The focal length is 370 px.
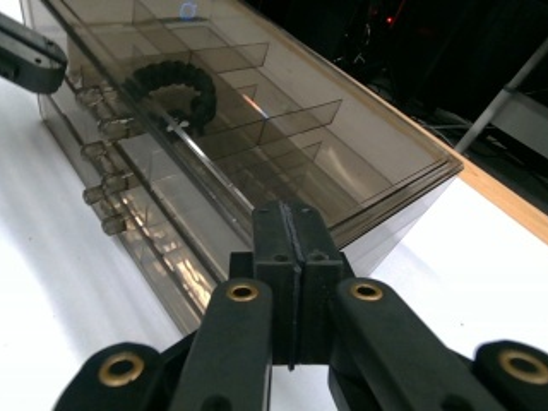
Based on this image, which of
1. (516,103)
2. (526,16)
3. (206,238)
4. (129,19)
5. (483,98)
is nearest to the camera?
(206,238)

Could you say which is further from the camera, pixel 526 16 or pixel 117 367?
pixel 526 16

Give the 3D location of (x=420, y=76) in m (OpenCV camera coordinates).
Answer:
(0.659, -0.585, 1.721)

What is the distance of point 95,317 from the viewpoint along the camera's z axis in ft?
0.612

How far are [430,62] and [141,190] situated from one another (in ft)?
5.855

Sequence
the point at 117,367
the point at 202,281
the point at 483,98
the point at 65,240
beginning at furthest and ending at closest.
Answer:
the point at 483,98 > the point at 65,240 > the point at 202,281 > the point at 117,367

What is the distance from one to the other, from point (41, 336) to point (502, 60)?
2.056 meters

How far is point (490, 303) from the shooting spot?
0.914 feet

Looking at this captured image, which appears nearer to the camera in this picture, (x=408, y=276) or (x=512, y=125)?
(x=408, y=276)

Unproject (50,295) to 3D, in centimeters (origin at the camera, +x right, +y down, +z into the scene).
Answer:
(-11.8, 4.7, 18.7)

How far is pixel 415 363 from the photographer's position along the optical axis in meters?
0.054

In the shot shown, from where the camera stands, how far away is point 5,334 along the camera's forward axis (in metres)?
0.169

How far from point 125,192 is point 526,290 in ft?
0.998

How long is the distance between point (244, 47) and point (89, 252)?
6.83 inches

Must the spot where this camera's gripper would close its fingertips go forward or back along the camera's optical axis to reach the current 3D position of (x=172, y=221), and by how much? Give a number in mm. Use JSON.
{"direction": "forward", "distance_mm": 46}

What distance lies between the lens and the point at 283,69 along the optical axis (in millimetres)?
258

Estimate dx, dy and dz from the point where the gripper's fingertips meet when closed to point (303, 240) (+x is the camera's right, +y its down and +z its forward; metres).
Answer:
(0.005, 0.000, -0.024)

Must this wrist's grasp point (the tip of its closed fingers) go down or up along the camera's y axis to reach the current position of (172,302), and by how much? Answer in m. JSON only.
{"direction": "down", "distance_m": 0.042}

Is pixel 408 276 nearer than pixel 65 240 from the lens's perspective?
No

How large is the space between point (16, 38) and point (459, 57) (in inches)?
79.17

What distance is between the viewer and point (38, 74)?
18.0cm

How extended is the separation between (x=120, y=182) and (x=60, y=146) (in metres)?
0.108

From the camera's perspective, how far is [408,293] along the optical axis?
0.262 metres

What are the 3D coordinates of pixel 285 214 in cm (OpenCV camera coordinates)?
(0.3, 0.3, 10.3)

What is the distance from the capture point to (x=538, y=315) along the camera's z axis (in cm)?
28.5

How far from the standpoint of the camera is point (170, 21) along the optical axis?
0.270 meters

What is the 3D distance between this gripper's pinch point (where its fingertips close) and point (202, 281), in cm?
5.9
